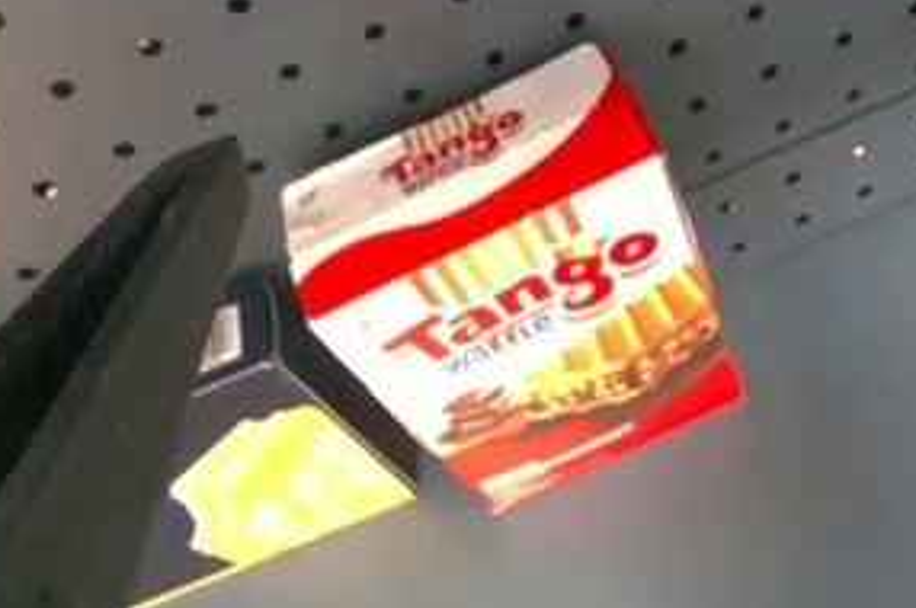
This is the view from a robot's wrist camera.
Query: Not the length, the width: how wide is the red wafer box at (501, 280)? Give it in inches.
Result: 4 in
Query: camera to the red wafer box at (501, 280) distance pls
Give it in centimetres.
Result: 27 cm
